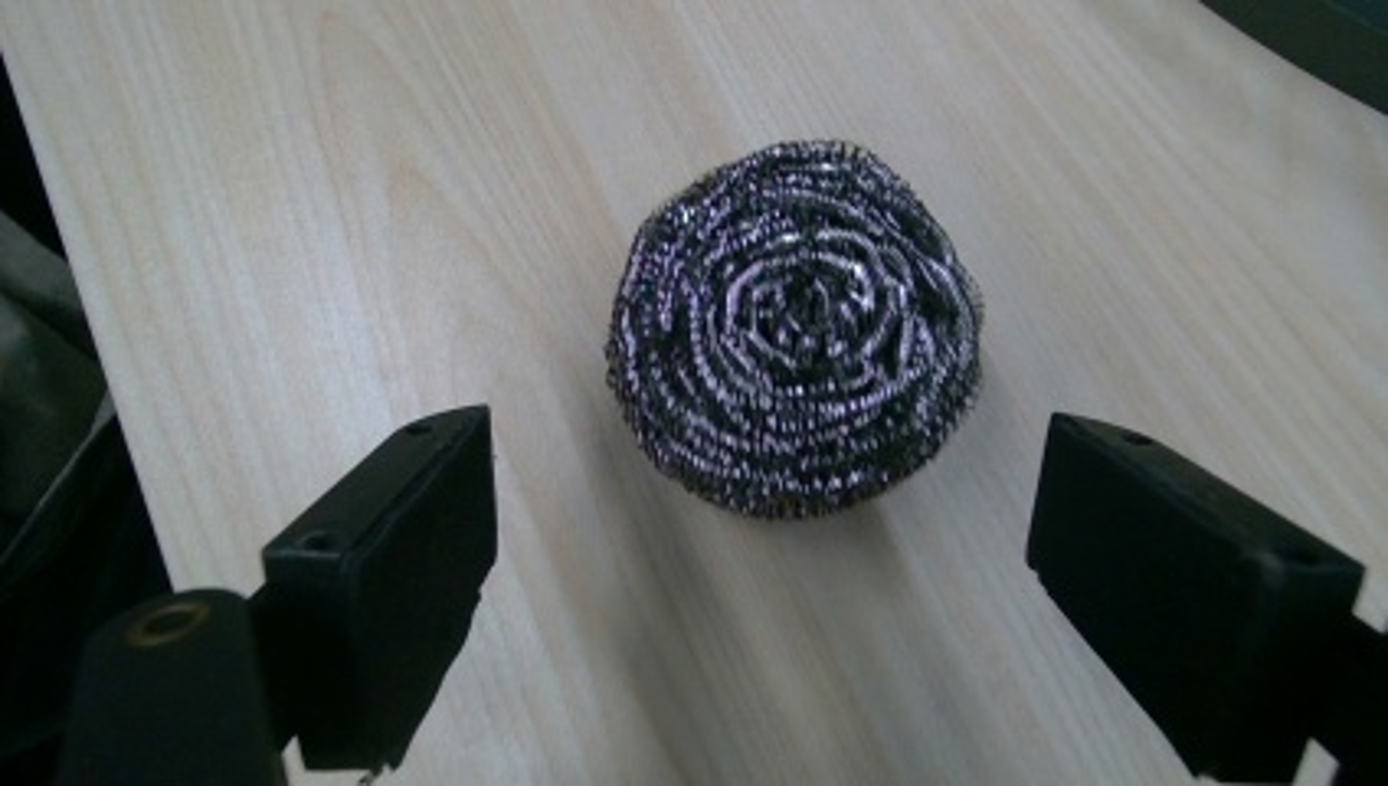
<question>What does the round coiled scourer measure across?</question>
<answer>5.7cm.</answer>
